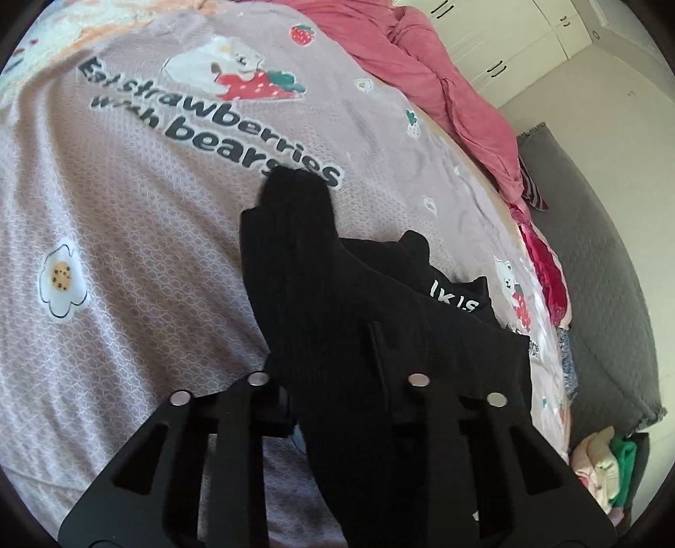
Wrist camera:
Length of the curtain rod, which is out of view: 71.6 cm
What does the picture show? A black gripper is over a black cloth item on a bed with a strawberry-and-bear printed sheet, with pink bedding and a grey headboard or cushion nearby.
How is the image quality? The light is soft and the scene is mostly clear, though slightly blurry in places.
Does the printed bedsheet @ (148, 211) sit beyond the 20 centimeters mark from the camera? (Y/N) N
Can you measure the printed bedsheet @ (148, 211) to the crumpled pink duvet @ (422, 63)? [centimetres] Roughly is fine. 96
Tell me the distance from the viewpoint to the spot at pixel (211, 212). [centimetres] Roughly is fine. 13
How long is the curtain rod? 71.6 cm
